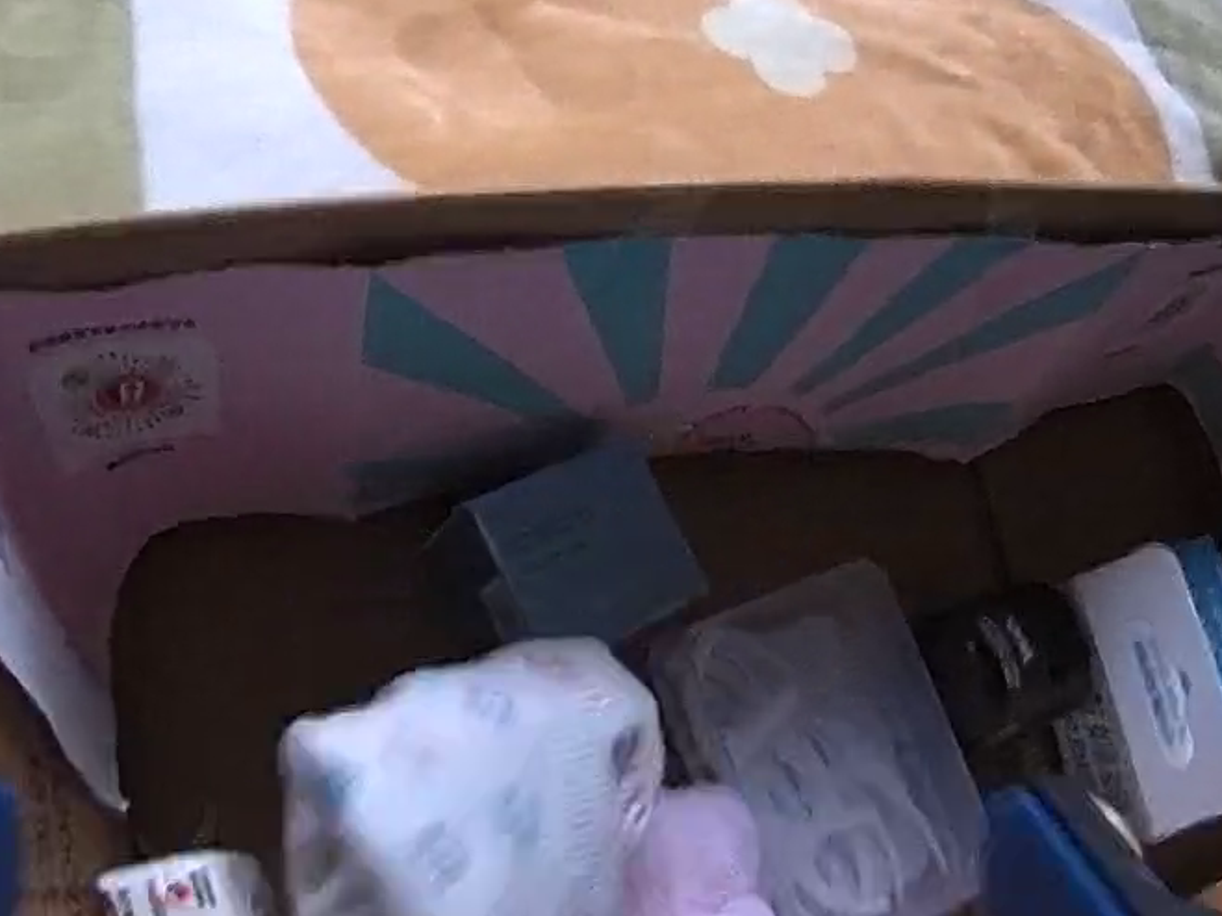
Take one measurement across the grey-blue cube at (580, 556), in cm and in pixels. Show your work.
Actual span ≈ 4.6 cm
Opposite edges: (457, 616), (672, 512)
Span in pixels = √((672 − 457)² + (616 − 512)²) = 239 px
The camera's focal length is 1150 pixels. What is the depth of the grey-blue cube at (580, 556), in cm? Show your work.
Depth = focal length × actual span ÷ span in pixels = 1150 × 4.6 ÷ 239 = 22.1 cm
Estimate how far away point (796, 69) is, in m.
0.294
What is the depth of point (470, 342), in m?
0.188
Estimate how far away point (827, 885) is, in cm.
21.1
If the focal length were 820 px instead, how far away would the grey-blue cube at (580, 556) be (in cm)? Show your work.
Depth = focal length × actual span ÷ span in pixels = 820 × 4.6 ÷ 239 = 15.8 cm
